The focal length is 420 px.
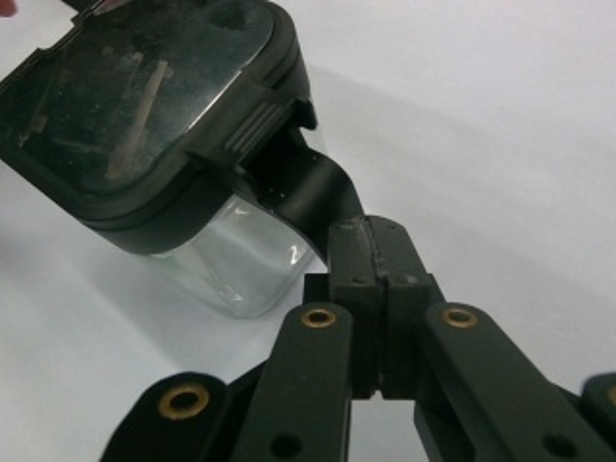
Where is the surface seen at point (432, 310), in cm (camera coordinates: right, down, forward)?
(2.1, 1.4, 7.0)

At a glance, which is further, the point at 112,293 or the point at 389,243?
the point at 112,293

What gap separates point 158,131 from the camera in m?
0.095

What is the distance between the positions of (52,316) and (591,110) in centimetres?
24.2

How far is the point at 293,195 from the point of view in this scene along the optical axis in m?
0.097

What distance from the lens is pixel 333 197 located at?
0.090 m

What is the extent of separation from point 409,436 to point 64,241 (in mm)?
177

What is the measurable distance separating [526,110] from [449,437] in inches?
6.04

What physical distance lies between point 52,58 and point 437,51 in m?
0.162

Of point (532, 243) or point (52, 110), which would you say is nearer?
point (52, 110)

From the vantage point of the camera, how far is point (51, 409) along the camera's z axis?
16.5 centimetres

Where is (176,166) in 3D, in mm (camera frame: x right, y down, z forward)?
(-28, -14, 92)

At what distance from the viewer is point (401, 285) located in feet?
0.241

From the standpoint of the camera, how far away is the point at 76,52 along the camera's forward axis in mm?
116

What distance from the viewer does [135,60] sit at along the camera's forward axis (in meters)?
0.108

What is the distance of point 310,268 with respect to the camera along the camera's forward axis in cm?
16.5

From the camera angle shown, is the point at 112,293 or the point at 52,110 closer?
the point at 52,110

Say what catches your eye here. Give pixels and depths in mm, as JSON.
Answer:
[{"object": "black handle", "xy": [308, 189], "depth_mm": 96}]
